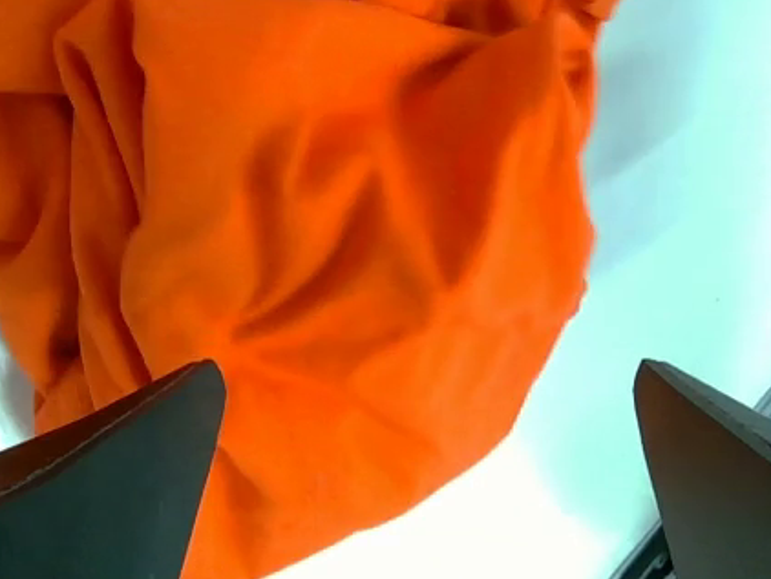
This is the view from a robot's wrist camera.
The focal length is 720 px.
For the fingertips to be even with the orange cloth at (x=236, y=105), the arm must advance 4 cm.
